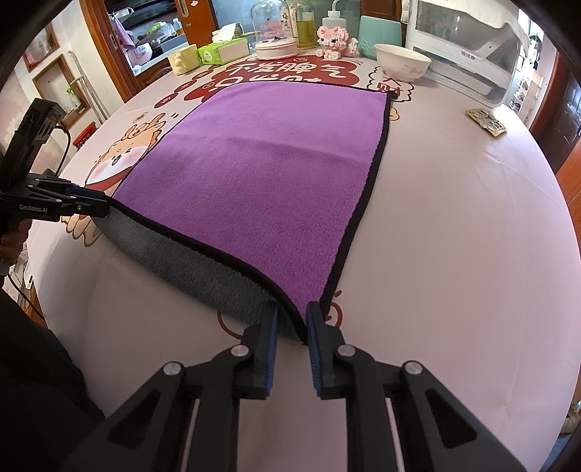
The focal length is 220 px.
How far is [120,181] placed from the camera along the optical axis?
0.237m

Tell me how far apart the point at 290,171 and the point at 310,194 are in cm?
3.4

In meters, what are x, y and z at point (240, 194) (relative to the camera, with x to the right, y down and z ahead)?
(-0.045, -0.048, 0.187)

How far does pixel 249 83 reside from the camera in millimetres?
305

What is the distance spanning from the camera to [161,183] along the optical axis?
8.27 inches

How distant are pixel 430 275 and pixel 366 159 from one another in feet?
0.398

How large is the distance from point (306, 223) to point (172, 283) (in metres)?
0.117

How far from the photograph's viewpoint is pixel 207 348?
137mm

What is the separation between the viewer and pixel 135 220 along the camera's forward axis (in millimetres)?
176

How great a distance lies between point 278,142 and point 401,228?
149 mm

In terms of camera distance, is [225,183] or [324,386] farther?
[225,183]

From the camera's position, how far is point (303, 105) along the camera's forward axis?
247 millimetres

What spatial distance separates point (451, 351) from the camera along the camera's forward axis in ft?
0.381

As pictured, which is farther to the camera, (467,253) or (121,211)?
(121,211)

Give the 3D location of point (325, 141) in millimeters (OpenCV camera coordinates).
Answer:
(35, -113, 209)

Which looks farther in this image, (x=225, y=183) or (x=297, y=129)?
(x=297, y=129)

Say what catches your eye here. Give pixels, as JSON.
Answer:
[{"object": "large white appliance", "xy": [467, 62]}, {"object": "white bowl", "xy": [402, 62]}, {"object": "small packet", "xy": [486, 122]}, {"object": "pink toy", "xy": [333, 40]}]

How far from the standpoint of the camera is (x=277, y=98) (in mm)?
263
